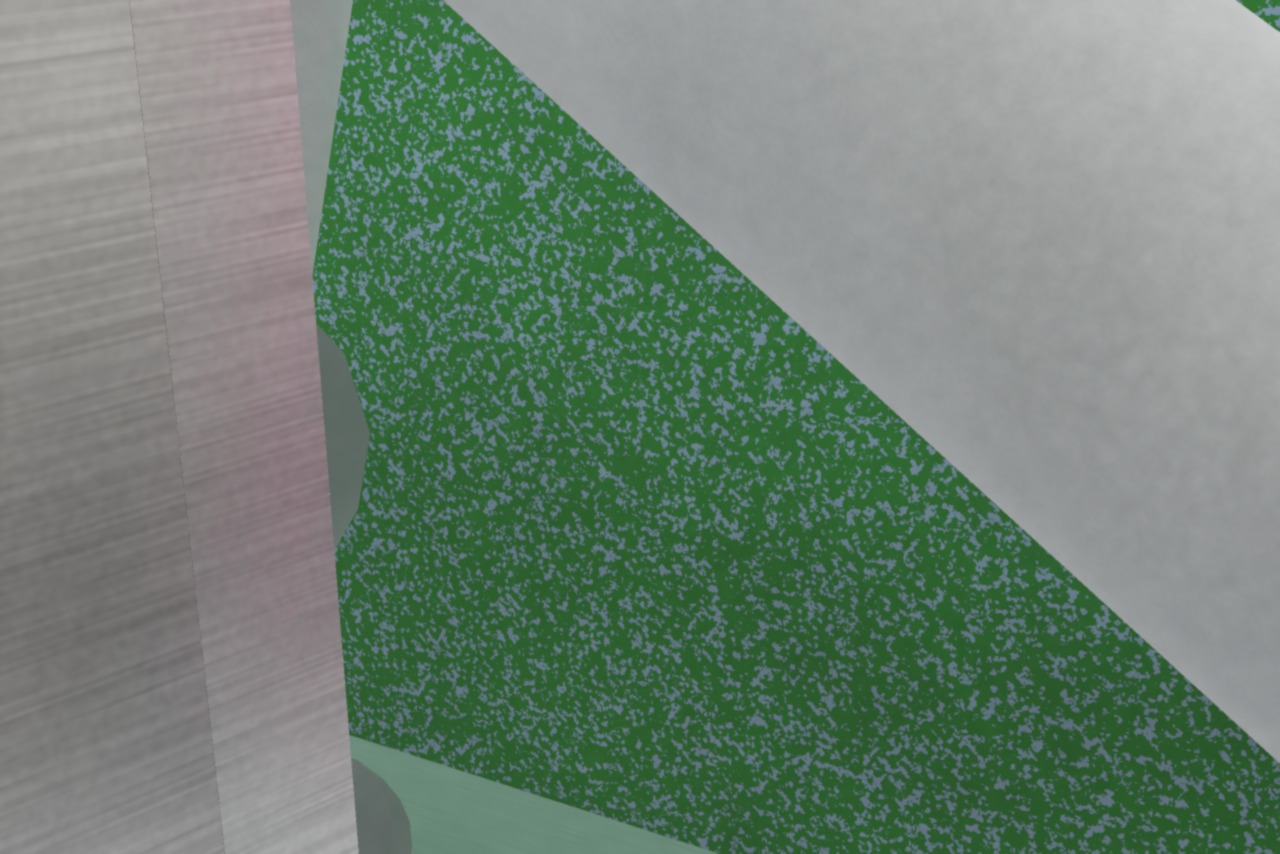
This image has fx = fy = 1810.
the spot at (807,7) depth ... 20.8 centimetres
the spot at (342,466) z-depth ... 37.4 centimetres
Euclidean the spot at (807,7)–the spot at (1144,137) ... 4.1 centimetres
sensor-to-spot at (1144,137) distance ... 19.3 centimetres
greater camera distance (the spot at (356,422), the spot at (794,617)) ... the spot at (794,617)
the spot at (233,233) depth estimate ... 12.8 centimetres
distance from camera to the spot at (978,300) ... 20.0 centimetres
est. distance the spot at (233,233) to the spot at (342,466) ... 24.9 centimetres
